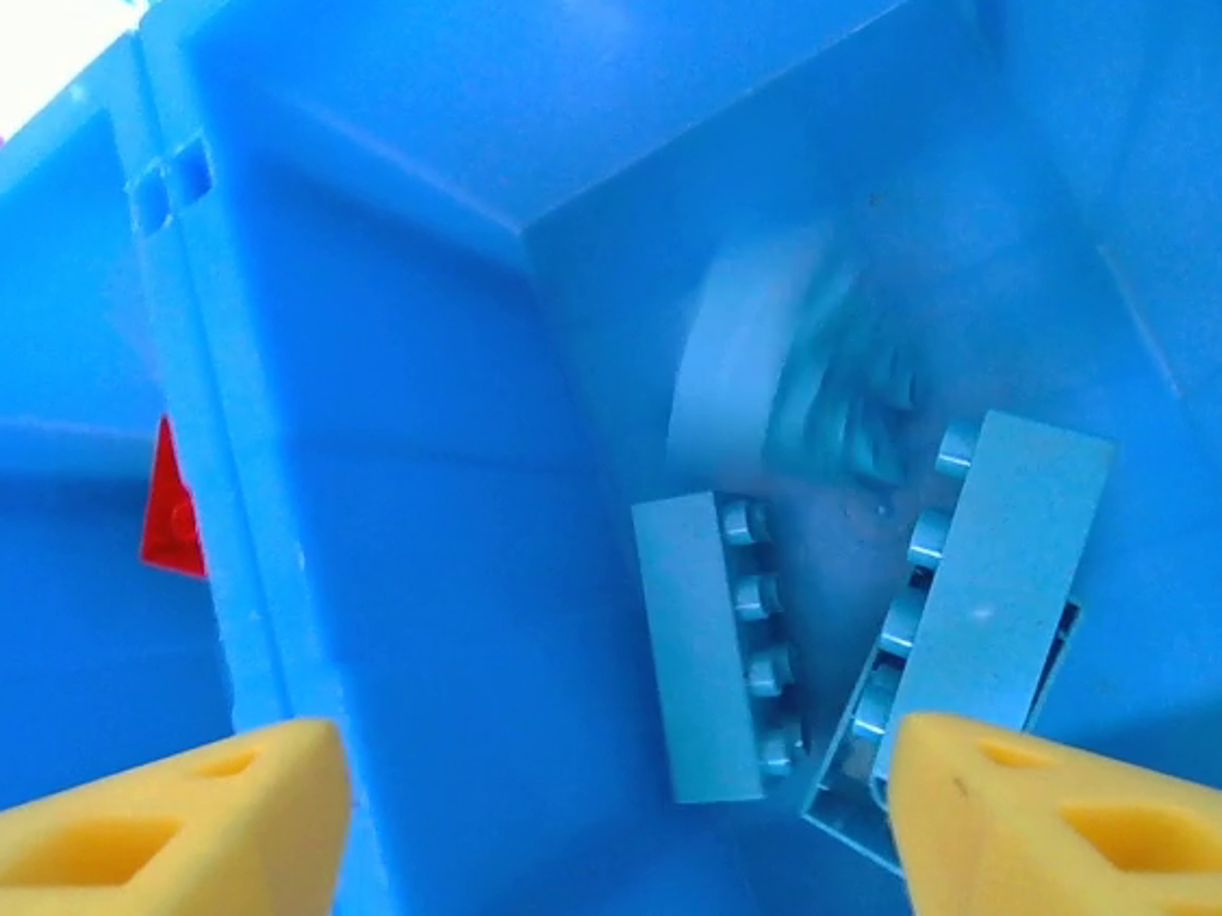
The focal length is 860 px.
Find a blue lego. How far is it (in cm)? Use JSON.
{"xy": [726, 673], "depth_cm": 17.9}
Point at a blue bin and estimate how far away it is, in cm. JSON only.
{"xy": [441, 166], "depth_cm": 20.3}
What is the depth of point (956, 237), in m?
0.194
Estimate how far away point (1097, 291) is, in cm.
18.0
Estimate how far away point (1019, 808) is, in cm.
6.8
